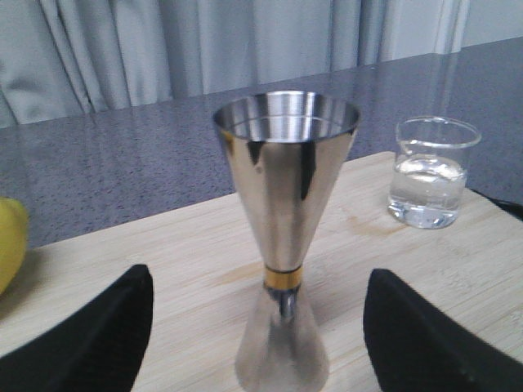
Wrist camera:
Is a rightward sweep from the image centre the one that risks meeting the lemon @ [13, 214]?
no
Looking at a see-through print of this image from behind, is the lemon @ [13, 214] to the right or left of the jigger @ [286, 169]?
right
